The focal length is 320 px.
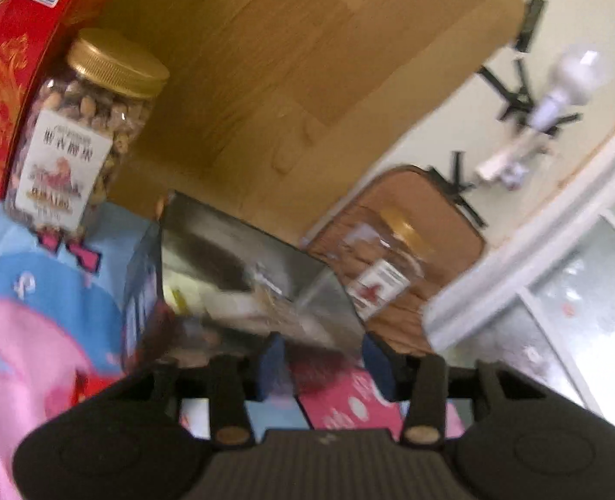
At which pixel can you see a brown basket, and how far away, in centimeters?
[445, 223], 49.7 centimeters

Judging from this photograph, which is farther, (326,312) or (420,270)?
(420,270)

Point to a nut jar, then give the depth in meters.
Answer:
[83, 136], 0.166 meters

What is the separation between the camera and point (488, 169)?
0.425 metres

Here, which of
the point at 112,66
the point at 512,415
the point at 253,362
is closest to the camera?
the point at 512,415

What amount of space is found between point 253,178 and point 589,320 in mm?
645

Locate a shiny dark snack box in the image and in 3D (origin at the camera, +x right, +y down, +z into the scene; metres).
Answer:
[251,270], at (-0.042, 0.015, 0.237)

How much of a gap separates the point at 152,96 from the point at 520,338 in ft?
2.285

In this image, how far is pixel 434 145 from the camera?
410mm

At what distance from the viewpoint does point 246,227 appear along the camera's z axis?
281 millimetres

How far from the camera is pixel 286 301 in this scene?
0.240 metres

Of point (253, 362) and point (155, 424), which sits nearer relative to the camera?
point (155, 424)

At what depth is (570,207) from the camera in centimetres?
51.5

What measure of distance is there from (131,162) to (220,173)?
10.9 centimetres

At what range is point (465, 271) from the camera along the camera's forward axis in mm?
625

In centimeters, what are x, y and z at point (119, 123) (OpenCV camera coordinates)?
(-12.8, -8.6, 18.0)

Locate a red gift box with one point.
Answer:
(5,76)

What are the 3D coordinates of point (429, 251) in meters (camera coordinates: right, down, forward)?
(0.158, 0.001, 0.400)

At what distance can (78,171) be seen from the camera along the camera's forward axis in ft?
0.584

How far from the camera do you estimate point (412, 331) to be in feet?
1.964

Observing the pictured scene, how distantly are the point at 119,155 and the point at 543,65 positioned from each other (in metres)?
0.558
